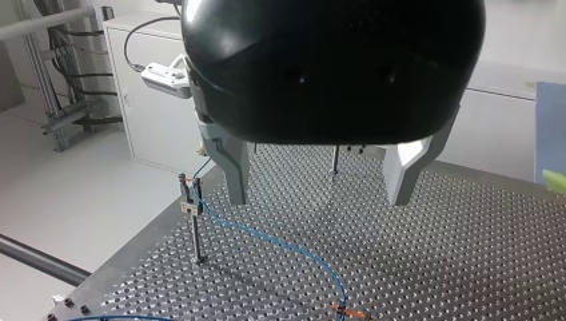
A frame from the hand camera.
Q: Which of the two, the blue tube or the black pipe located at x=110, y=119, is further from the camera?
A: The black pipe.
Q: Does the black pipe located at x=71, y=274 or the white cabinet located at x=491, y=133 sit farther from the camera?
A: The white cabinet.
